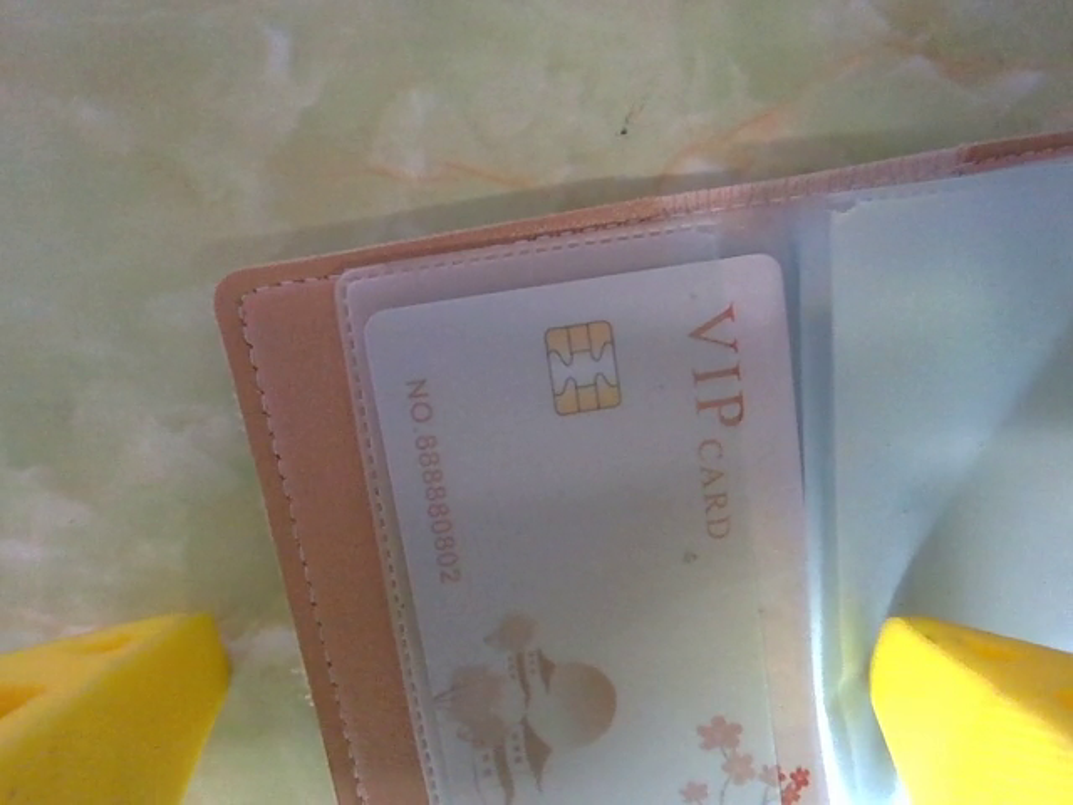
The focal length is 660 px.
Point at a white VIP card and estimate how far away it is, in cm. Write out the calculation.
Position in the image: (572, 428)
Endpoints: (389, 566), (754, 530)
Apparent size = sqrt((754 - 389)^2 + (566 - 530)^2) = 367 px
Physical size: about 5.1 cm
Depth = focal length * physical size / apparent size = 660 * 5.1 / 367 = 9.2 cm
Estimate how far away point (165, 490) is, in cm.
9.2
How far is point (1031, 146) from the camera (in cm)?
9.5
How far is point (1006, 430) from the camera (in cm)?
9.3
